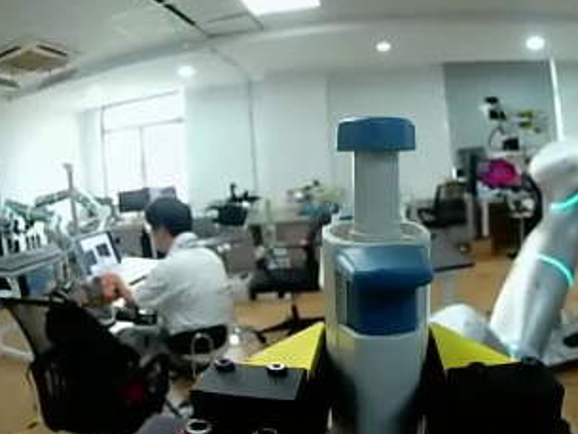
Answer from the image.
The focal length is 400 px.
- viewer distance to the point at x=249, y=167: 528 cm
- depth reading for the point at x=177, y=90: 534 cm
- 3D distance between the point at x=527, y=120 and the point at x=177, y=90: 466 cm
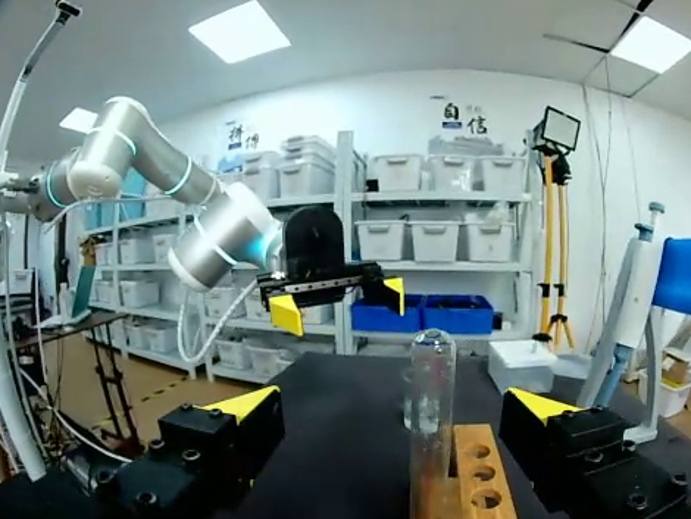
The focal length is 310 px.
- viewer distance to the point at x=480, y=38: 174 cm
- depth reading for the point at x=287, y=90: 264 cm
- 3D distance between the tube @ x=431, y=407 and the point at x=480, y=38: 255 cm
